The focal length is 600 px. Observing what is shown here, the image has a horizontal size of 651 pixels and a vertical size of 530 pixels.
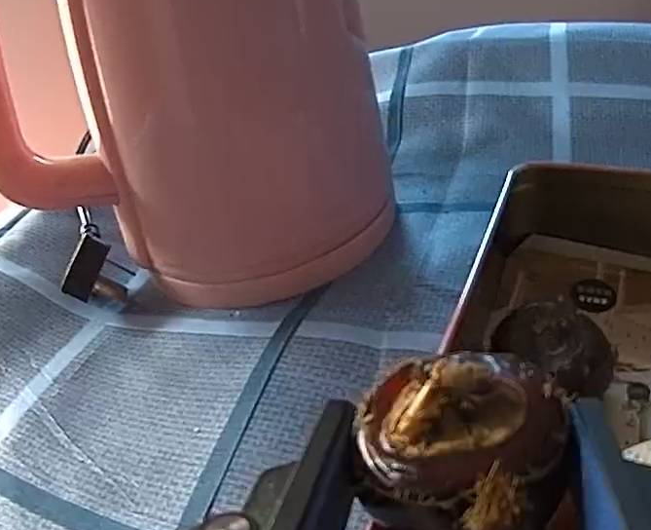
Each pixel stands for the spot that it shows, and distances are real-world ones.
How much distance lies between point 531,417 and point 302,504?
43 millimetres

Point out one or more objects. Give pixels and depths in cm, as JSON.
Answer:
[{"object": "dark wrinkled fruit", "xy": [464, 457], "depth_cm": 9.5}, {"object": "metal tray", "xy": [479, 282], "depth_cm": 17.6}]

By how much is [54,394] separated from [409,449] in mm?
195

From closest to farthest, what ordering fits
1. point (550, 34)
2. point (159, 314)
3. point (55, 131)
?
point (159, 314) → point (550, 34) → point (55, 131)

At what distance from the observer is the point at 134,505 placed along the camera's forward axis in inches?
7.35

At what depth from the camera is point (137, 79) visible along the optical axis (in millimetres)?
226

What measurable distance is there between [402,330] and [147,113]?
0.14 m

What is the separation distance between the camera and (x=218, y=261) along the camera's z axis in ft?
0.86

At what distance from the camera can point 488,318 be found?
20.4 centimetres

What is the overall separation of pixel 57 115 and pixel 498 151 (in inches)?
31.08

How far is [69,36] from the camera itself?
0.22 metres

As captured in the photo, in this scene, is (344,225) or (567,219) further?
(344,225)

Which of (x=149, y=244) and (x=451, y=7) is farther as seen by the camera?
(x=451, y=7)

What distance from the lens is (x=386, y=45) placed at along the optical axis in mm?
1228

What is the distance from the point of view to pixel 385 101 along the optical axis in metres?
0.38

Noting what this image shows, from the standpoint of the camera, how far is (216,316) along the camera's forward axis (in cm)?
26.5

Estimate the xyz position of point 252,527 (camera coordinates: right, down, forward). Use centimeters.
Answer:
(-1.2, 3.8, 8.2)

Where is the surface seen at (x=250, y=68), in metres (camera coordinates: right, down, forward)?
(-0.032, -0.077, 0.228)
